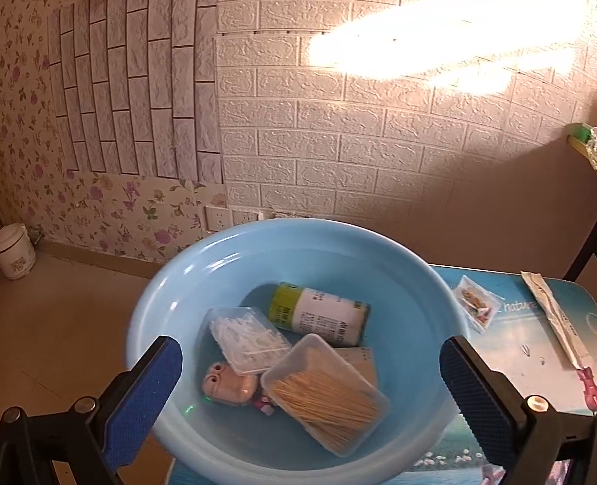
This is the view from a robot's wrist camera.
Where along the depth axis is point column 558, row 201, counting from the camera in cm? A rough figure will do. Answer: 63 cm
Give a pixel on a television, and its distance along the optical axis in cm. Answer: no television in view
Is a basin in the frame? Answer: yep
